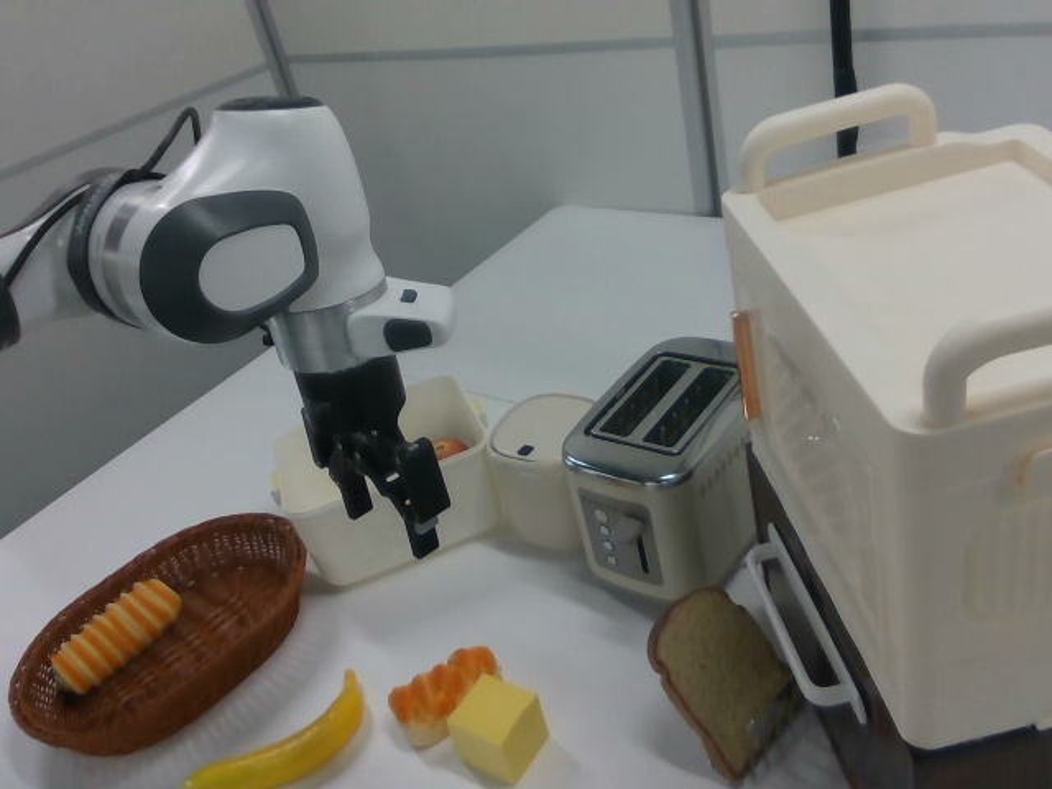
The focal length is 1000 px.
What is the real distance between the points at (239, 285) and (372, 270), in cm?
11.3
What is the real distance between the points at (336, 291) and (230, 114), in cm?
12.8
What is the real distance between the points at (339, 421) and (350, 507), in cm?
13.5
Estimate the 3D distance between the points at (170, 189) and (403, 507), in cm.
27.9
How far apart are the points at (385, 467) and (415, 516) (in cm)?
4.3
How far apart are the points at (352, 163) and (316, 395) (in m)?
0.164
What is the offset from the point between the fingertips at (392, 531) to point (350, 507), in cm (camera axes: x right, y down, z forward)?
-3.7, -1.8, 2.0
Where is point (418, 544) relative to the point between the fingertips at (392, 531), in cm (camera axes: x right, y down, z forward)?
2.6, 0.4, -4.5
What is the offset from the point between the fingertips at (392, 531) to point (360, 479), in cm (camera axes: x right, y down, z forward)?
-2.9, -4.1, 2.0
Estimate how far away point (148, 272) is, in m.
0.571
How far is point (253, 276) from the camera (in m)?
0.597
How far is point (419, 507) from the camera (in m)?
0.720
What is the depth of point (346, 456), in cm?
77.5
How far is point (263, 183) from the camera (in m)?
0.608
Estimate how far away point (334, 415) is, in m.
0.710
